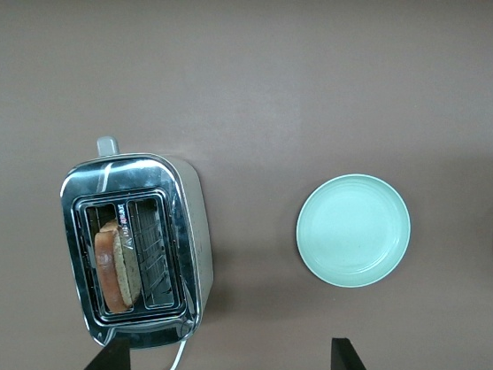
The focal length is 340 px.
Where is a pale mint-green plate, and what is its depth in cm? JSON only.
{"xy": [353, 221], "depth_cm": 60.2}
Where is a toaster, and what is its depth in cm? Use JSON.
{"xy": [149, 192], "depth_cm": 41.1}
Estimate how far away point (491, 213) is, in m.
0.611
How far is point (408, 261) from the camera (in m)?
0.620
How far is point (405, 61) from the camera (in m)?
0.573
